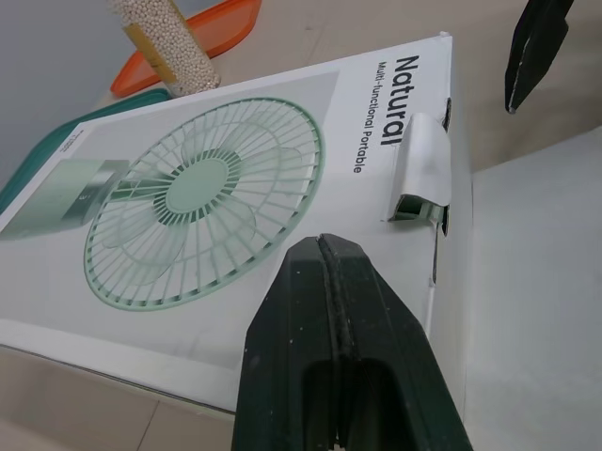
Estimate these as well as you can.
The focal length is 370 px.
What distance is the point at [399, 149] from the camera at?
Options: 32.5 cm | 12.3 cm | 20.0 cm | 7.5 cm

12.3 cm

From this vantage point, how far off is the point at [451, 120]?
Options: 12.9 cm | 46.1 cm | 24.4 cm

12.9 cm

So how far away from us is the point at [543, 413] in this picture?
Options: 7.0 cm | 13.4 cm

13.4 cm

depth check: the point at [223, 404] vs the point at [337, 163], which is farther
Options: the point at [337, 163] | the point at [223, 404]

the point at [337, 163]

distance the point at [544, 201] and the point at [543, 413]
Options: 16.6 cm | 27.5 cm | 10.0 cm

10.0 cm

Depth estimate for the point at [82, 299], please.
Options: 14.1 cm | 6.9 cm

14.1 cm

